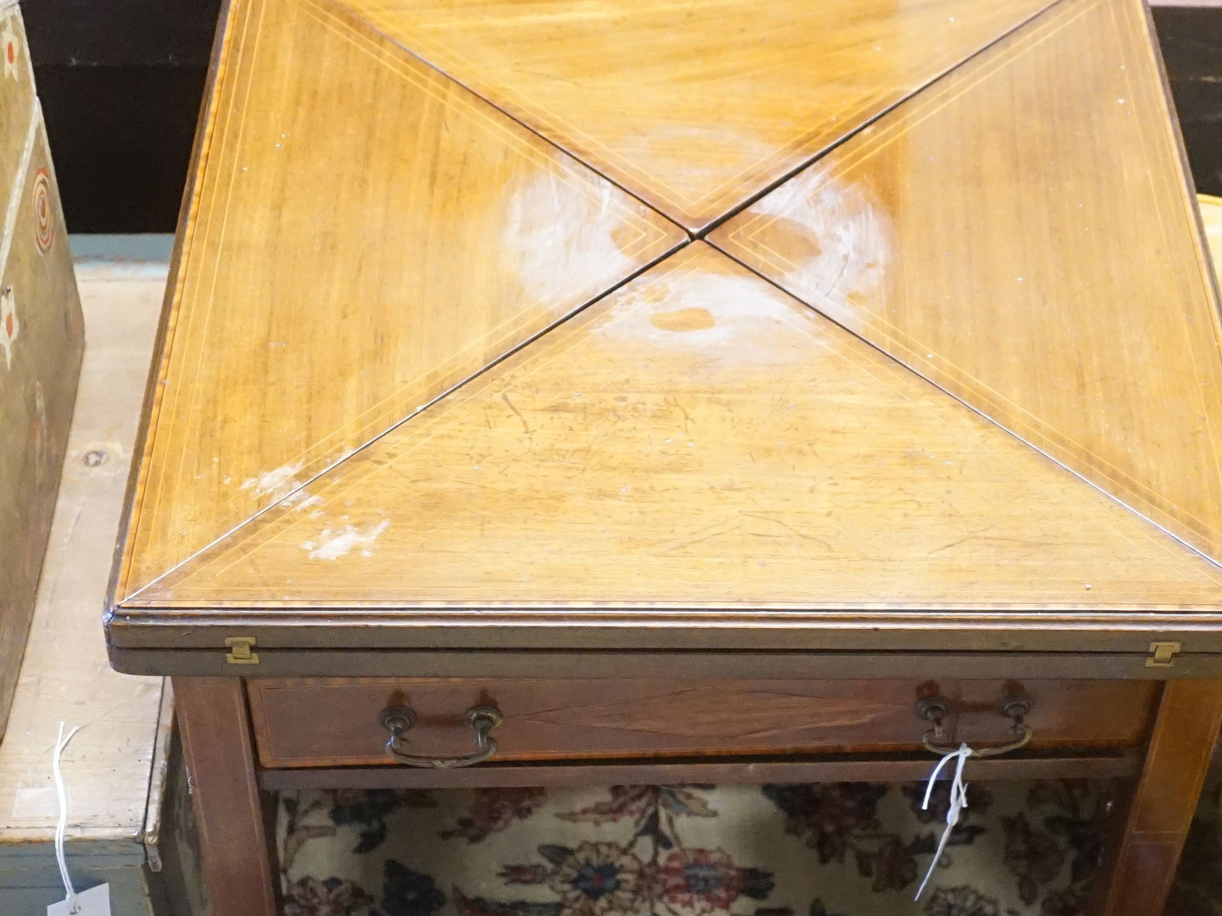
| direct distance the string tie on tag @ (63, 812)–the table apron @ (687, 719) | 1 foot |
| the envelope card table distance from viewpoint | 4 feet |
